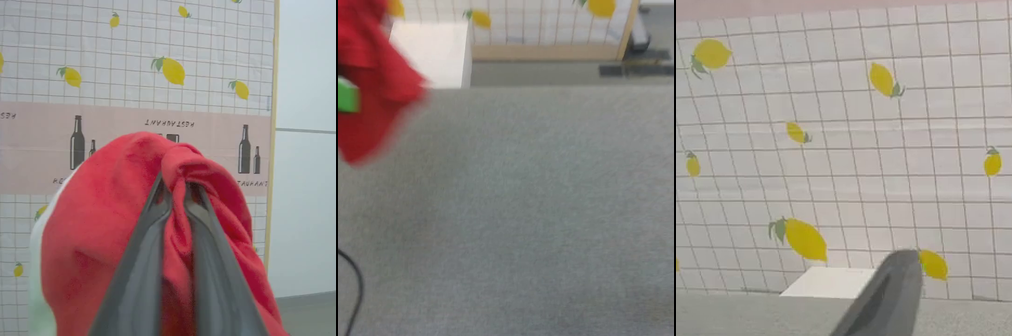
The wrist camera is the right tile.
What is the distance between the camera and point x=817, y=4? Answer in a sentence.
Point x=817, y=4 sits about 0.941m away.

What is the distance between the camera and point x=743, y=64? Answer in a sentence.
Point x=743, y=64 sits about 1.033m away.

What is the distance between the camera and point x=823, y=0? Answer in a sentence.
Point x=823, y=0 sits about 0.934m away.

What is the distance between the camera and point x=781, y=51? Answer in a sentence.
Point x=781, y=51 sits about 0.993m away.

What is the distance between the camera and point x=784, y=28? Answer in a sentence.
Point x=784, y=28 sits about 0.979m away.

What is the distance between the camera and point x=964, y=168? Answer in a sentence.
Point x=964, y=168 sits about 0.904m away.

